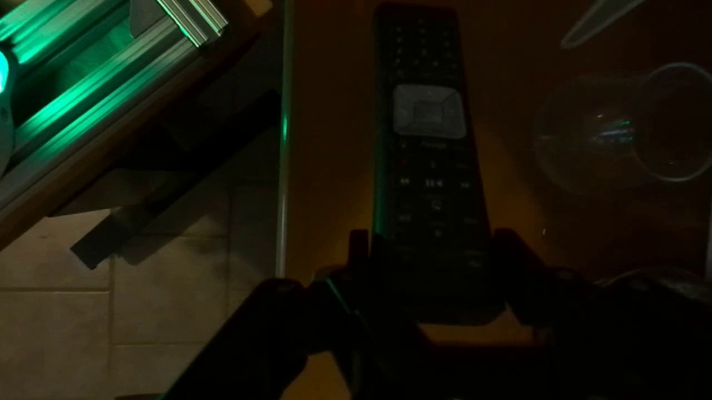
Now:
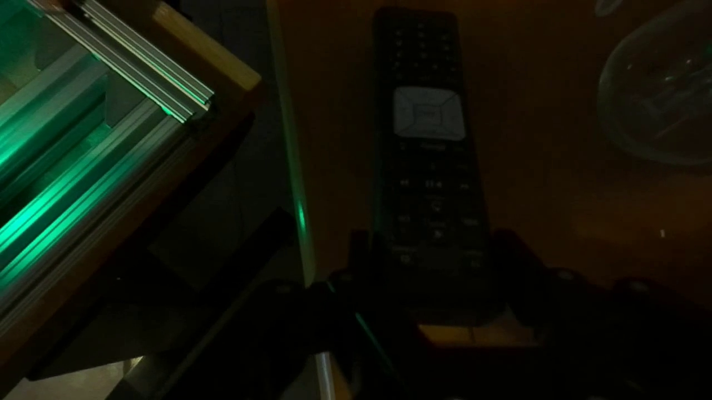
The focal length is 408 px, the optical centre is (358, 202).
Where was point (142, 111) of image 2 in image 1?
[163, 27]
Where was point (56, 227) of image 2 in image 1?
[87, 117]
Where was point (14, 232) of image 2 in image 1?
[52, 114]
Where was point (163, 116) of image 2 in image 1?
[182, 36]
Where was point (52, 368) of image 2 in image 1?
[66, 209]
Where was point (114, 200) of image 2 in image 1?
[134, 103]
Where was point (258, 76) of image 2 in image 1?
[270, 4]
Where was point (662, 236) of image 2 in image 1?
[543, 234]
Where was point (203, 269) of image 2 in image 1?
[192, 131]
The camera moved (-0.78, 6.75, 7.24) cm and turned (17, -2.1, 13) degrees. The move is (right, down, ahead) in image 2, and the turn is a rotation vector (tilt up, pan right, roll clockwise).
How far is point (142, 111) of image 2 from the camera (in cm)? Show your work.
In image 1: (163, 27)
Lens distortion: small
With the camera's turn undone = (163, 27) rotated by (-17, 2.1, -13) degrees = (174, 200)
Shift in y = 200 − 111 = 89 px
Pixels from centre = 200 − 202 = -2 px
Depth = (focal length × move down − pixels from centre × move ahead) / shift = (408 × 6.75 − (-2) × 7.24) / 89 = (2754 − (-14.48)) / 89 = 2768.48 / 89 = 31.1 cm
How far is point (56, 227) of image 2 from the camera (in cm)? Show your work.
In image 1: (87, 117)
Lens distortion: small
With the camera's turn undone = (87, 117) rotated by (-17, 2.1, -13) degrees = (109, 299)
Shift in y = 299 − 227 = 72 px
Pixels from centre = 299 − 202 = 97 px
Depth = (focal length × move down − pixels from centre × move ahead) / shift = (408 × 6.75 − 97 × 7.24) / 72 = (2754 − 702.28) / 72 = 2051.72 / 72 = 28.5 cm
